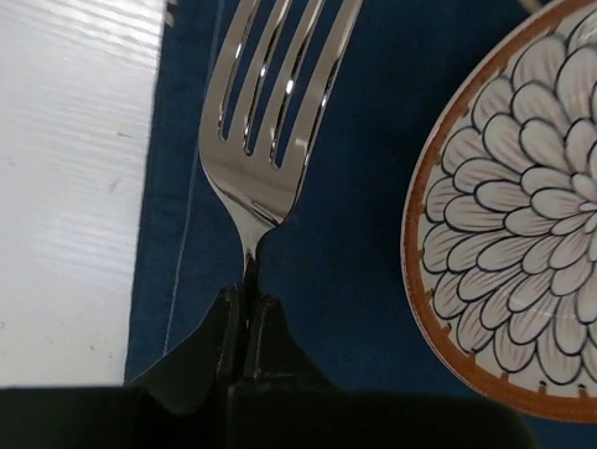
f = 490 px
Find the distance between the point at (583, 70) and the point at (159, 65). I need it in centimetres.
Approx. 18.3 centimetres
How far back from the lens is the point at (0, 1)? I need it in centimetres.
Approx. 20.9 centimetres
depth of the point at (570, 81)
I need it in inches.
Approx. 8.5 inches
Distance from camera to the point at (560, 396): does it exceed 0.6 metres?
No
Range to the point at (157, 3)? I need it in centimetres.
Approx. 21.1 centimetres
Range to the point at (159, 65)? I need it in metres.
Approx. 0.219 metres
